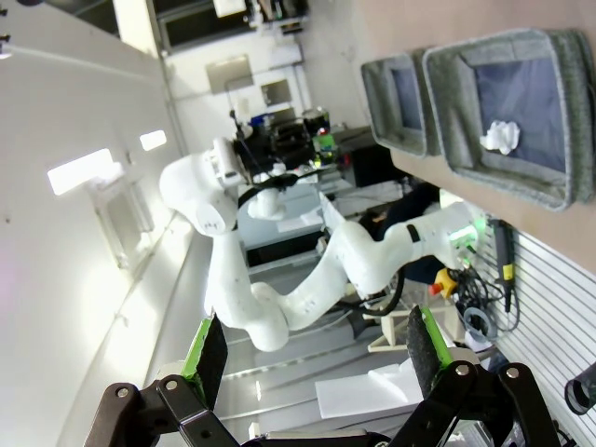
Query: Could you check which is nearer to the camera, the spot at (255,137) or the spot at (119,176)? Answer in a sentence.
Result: Out of the spot at (255,137) and the spot at (119,176), closest to the camera is the spot at (255,137).
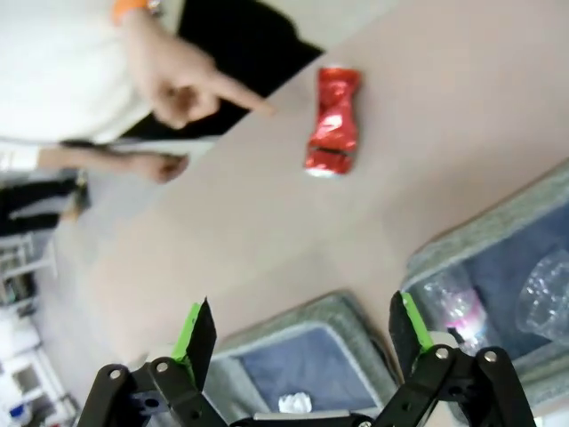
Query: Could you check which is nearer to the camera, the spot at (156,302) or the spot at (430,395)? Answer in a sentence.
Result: Out of the spot at (156,302) and the spot at (430,395), closest to the camera is the spot at (430,395).
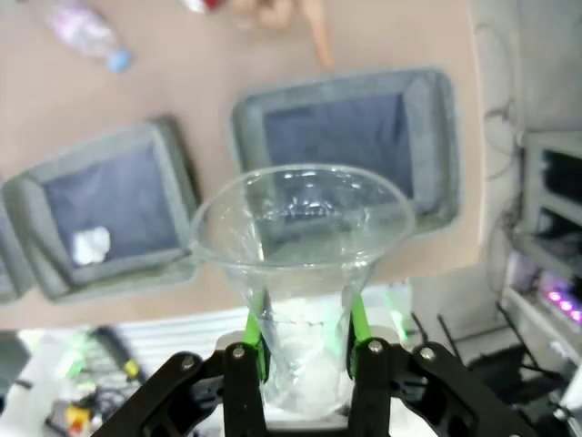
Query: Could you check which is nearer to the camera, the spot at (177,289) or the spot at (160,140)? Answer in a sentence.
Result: Out of the spot at (177,289) and the spot at (160,140), closest to the camera is the spot at (160,140).
